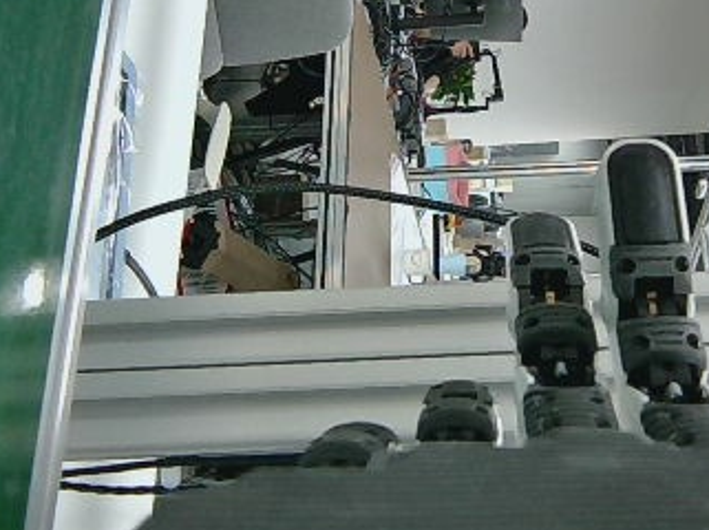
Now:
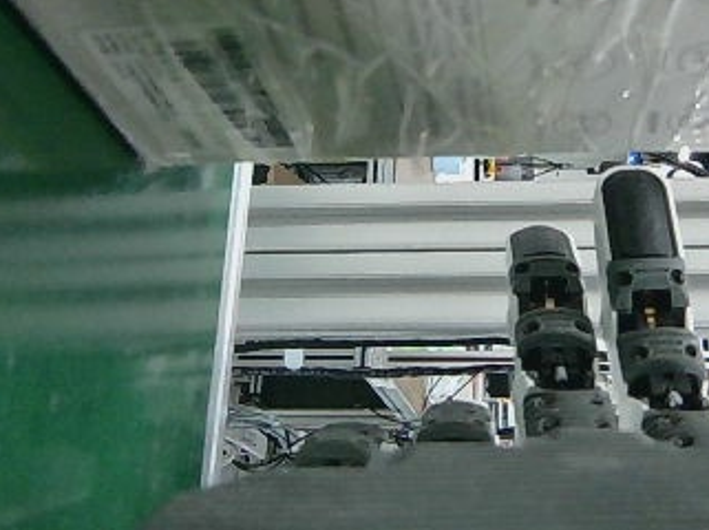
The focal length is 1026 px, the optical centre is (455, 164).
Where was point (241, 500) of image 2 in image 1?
on the gripper
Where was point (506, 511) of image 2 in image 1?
on the gripper
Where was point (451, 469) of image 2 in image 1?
on the gripper
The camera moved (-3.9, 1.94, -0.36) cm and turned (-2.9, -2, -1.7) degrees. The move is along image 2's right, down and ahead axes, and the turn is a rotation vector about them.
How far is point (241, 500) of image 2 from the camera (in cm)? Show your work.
Match in image 1: it moves with the camera, so can't triangulate
Estimated depth ≈ 8.9 cm
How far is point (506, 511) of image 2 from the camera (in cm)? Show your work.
Match in image 1: it moves with the camera, so can't triangulate
Estimated depth ≈ 8.6 cm
